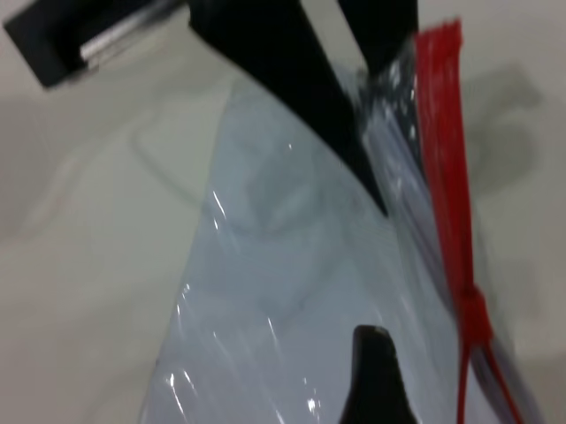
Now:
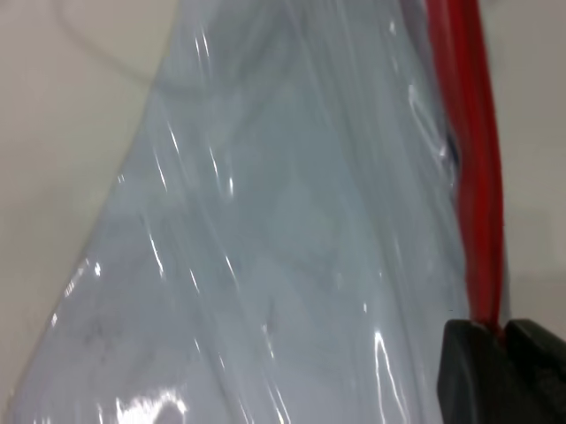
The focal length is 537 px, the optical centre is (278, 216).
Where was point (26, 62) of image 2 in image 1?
[143, 228]
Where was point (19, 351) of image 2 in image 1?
out of view
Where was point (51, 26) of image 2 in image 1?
[169, 195]
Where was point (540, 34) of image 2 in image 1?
out of view
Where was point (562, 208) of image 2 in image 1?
out of view
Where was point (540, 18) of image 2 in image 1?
out of view
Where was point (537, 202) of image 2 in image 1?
out of view
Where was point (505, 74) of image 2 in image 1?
out of view
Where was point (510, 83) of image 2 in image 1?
out of view
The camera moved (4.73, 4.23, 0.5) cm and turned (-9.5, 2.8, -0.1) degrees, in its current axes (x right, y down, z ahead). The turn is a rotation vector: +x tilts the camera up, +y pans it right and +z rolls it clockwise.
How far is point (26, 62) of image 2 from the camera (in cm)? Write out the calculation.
Same point in image 1: (143, 228)
Lens distortion: small
Corrected for the turn = (143, 228) rotated by (9.5, -2.8, 0.1) degrees = (113, 138)
Parallax in x = 113 - 26 = 87 px
Pixels from centre = 113 - 278 = -165 px
Depth = (focal length * move right - pixels from centre * move ahead) / parallax = (537 * 4.73 - (-165) * 0.5) / 87 = (2540.01 - (-82.5)) / 87 = 2622.51 / 87 = 30.1 cm
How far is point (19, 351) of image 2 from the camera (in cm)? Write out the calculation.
Same point in image 1: out of view, so can't triangulate
Estimated depth ≈ 28.3 cm
